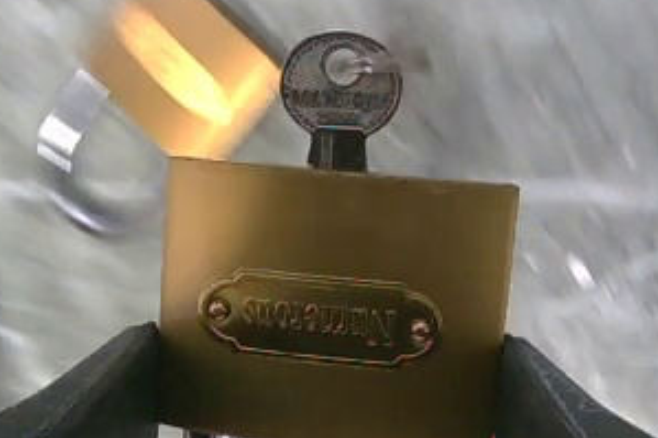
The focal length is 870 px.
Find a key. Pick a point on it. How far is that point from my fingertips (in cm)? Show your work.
Where the fingertips would meet: at (334, 357), depth: about 14.9 cm
Key: at (340, 91), depth: about 14.4 cm
Forward = object depth - fingertip depth = 14.4 - 14.9 = -0.5 cm
Right of the fingertips: about 0.1 cm
Down from the fingertips: about -4.5 cm
Distance = sqrt(forward^2 + right^2 + down^2) = sqrt((-0.5)^2 + 0.1^2 + (-4.5)^2) = 4.5 cm
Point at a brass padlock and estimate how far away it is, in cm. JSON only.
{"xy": [340, 302], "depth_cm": 13.8}
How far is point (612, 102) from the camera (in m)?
0.26
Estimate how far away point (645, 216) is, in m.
0.26
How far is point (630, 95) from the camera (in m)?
0.26
